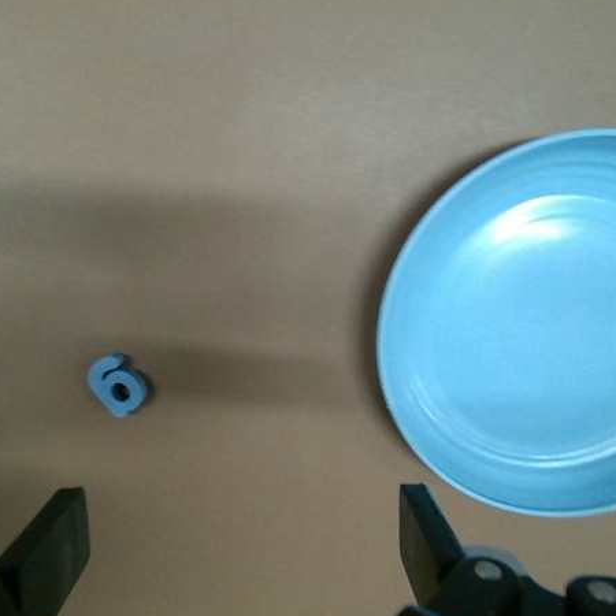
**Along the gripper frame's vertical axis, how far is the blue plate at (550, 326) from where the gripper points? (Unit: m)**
In the end effector's frame, the vertical correction needed to align with the blue plate at (550, 326) is 0.033 meters up.

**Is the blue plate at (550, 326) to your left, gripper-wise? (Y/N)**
N

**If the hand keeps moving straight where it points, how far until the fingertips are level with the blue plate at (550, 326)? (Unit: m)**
The axial distance from the jaws to the blue plate at (550, 326) is 0.116 meters.

